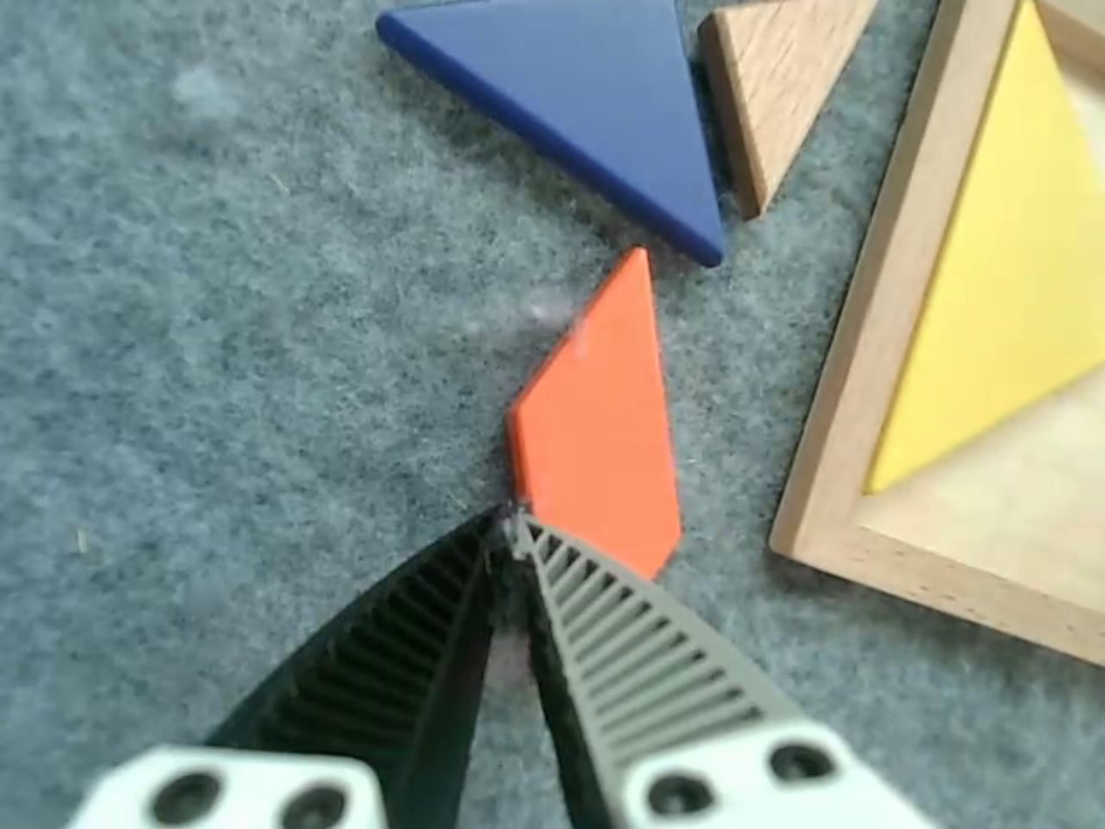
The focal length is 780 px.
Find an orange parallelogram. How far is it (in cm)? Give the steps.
Pixel: (596, 423)
Opposite edges: (506, 431), (667, 410)
Apparent size = √((667 − 506)² + (431 − 410)²) = 162 px
Physical size ≈ 2.6 cm
Depth = focal length × physical size / apparent size = 780 × 2.6 / 162 = 12.5 cm
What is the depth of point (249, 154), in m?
0.12
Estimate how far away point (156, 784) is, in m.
0.07
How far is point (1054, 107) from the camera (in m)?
0.14
